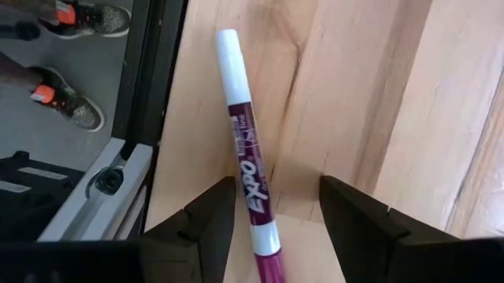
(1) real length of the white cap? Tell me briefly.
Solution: The length of the white cap is about 2.6 cm.
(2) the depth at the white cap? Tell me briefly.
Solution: The distance from the camera to the white cap is 9.0 cm.
